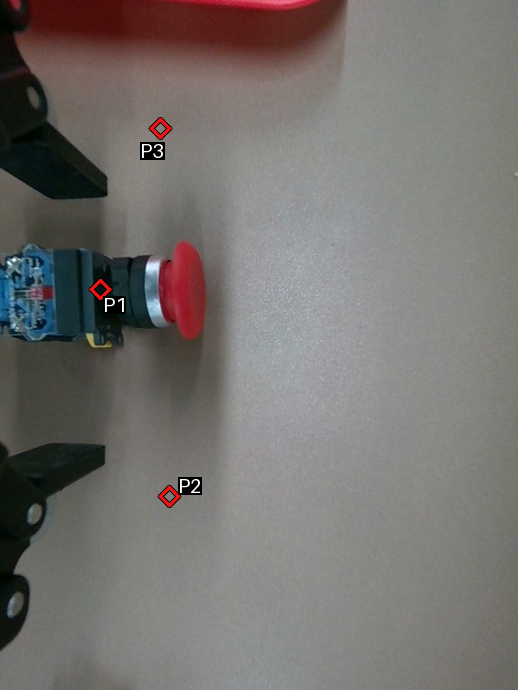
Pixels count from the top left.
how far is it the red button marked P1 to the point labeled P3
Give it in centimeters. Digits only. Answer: 7.8
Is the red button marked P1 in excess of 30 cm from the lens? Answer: nope
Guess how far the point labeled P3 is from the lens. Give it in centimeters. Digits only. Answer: 18.2
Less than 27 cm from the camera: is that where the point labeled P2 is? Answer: yep
